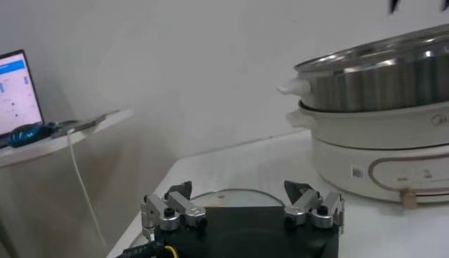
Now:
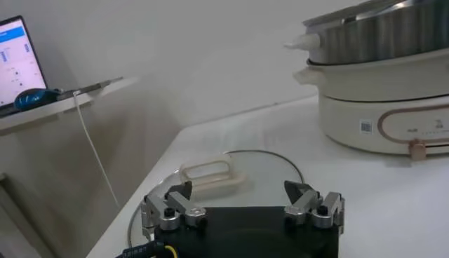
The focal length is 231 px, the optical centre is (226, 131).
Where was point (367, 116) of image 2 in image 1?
[358, 162]
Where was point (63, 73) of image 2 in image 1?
[60, 104]
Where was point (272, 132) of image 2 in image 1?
[266, 169]
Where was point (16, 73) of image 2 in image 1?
[12, 104]
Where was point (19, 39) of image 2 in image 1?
[19, 72]
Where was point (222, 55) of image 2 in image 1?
[217, 89]
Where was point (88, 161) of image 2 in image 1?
[78, 192]
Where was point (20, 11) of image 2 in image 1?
[23, 45]
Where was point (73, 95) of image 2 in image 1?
[67, 134]
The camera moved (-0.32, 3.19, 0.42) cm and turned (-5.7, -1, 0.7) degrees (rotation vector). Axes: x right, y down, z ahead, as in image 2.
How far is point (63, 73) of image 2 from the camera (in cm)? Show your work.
Same point in image 1: (60, 104)
Lens distortion: small
With the camera's turn undone = (60, 104) rotated by (5.7, 1, -0.7) degrees = (63, 83)
Parallax in y = 83 - 73 = 10 px
Pixels from centre = 83 - 131 = -48 px
Depth = (focal length * move down - pixels from centre * move ahead) / parallax = (231 * 3.19 - (-48) * 0.42) / 10 = (736.89 - (-20.16)) / 10 = 757.05 / 10 = 75.7 cm
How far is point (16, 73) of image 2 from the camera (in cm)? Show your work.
Same point in image 1: (12, 104)
Lens distortion: small
With the camera's turn undone = (12, 104) rotated by (5.7, 1, -0.7) degrees = (16, 84)
Parallax in y = 84 - 73 = 11 px
Pixels from centre = 84 - 131 = -47 px
Depth = (focal length * move down - pixels from centre * move ahead) / parallax = (231 * 3.19 - (-47) * 0.42) / 11 = (736.89 - (-19.74)) / 11 = 756.63 / 11 = 68.8 cm
